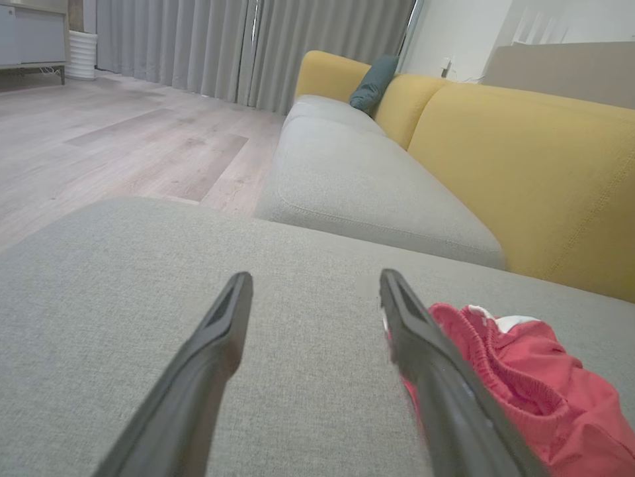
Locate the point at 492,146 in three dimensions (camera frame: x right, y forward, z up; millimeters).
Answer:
(506, 942, 266)

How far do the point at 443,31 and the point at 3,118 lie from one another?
2.73 m

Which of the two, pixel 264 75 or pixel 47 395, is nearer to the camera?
pixel 47 395

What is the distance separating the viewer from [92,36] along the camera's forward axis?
102.76 inches

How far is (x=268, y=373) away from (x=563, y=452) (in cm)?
19.2

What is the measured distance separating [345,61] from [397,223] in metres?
2.39

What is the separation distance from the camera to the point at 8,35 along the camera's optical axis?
5.997 ft

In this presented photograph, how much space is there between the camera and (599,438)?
0.616 ft

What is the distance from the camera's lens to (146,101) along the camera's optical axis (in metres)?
2.58

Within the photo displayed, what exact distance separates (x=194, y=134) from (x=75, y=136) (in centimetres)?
68.2

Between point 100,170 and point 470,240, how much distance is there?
139.1 cm

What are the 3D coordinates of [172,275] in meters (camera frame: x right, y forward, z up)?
(-0.138, 0.305, -0.036)

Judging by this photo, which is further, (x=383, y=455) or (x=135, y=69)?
(x=135, y=69)

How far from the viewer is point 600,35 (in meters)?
1.34

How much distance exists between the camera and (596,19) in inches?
54.04

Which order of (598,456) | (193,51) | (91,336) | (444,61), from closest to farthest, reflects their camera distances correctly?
(598,456) < (91,336) < (444,61) < (193,51)

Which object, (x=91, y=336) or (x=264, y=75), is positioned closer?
(x=91, y=336)

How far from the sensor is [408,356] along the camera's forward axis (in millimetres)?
81

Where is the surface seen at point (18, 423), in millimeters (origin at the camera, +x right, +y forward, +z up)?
(-173, 171, -106)

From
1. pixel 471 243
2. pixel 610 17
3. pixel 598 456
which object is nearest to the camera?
pixel 598 456

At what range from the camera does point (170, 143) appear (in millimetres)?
1827

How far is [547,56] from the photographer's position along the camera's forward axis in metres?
1.26

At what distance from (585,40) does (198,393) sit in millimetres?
2033
